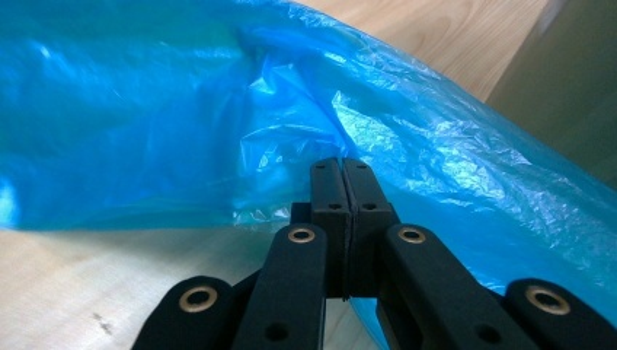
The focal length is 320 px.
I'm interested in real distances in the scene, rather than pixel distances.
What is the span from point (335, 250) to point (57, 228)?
0.160 meters

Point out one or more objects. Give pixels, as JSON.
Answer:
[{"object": "crinkled blue film", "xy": [408, 146]}]

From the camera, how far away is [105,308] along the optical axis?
0.146 m

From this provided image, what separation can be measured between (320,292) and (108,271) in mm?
144

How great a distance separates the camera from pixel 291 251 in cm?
6.7

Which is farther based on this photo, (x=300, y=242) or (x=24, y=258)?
(x=24, y=258)

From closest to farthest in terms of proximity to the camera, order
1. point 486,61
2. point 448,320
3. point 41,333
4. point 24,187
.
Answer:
1. point 448,320
2. point 41,333
3. point 24,187
4. point 486,61

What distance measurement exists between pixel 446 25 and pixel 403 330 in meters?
0.311

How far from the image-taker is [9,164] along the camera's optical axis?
16.7 cm

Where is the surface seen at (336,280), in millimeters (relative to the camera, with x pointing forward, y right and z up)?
(83, 7, -28)

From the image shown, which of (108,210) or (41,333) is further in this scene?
(108,210)

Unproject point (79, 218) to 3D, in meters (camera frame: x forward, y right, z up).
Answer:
(0.165, -0.120, -0.022)

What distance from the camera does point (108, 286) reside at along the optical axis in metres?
0.151

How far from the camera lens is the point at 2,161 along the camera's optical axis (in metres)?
0.167

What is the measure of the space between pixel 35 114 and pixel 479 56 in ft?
1.084

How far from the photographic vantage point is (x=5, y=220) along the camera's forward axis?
16.1 centimetres

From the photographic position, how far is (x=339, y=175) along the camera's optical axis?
100 mm

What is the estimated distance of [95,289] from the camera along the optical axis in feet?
0.493
